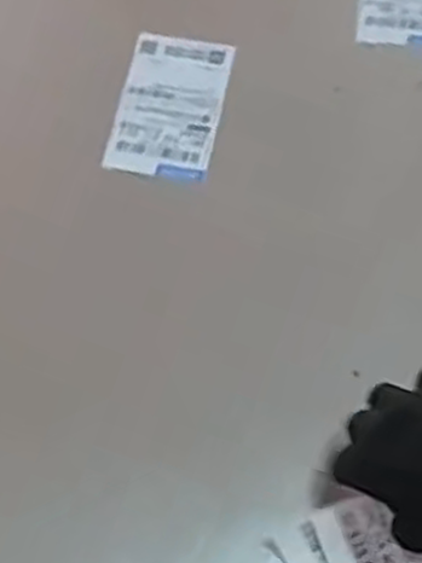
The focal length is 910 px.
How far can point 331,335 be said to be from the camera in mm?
769

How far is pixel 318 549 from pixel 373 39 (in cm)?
41.7

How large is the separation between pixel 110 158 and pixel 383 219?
9.09 inches

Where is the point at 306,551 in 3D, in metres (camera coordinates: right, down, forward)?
(0.058, 0.164, 0.539)

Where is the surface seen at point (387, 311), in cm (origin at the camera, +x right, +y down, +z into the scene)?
(14.8, 2.5, 76.6)

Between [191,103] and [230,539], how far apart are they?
0.341m

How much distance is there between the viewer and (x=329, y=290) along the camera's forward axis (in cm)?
76.8

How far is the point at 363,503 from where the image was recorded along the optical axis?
544 millimetres

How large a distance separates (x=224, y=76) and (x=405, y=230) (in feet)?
0.630

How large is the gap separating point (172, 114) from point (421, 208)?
217mm

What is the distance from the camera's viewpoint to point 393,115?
75.1cm

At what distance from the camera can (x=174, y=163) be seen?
0.696 metres

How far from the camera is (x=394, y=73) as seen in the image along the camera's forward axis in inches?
29.47

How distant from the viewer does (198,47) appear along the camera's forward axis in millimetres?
754

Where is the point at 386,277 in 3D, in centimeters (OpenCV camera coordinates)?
(14.6, -0.3, 76.4)

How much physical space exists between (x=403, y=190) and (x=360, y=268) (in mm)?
72

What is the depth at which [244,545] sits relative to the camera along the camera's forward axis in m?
0.546

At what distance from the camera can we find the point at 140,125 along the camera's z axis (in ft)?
2.325
